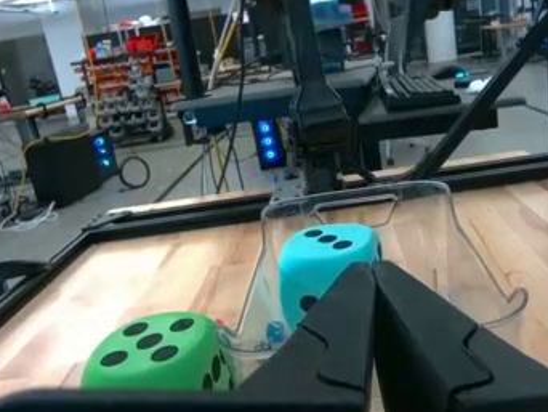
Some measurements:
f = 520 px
Reading the image from right to left, which do you come to first, the teal die at (326, 247) or the bright green die at (162, 355)? the teal die
Sliding the bright green die at (162, 355) straight sideways in the image until it meets the teal die at (326, 247), which direction would it travel: right or left? right
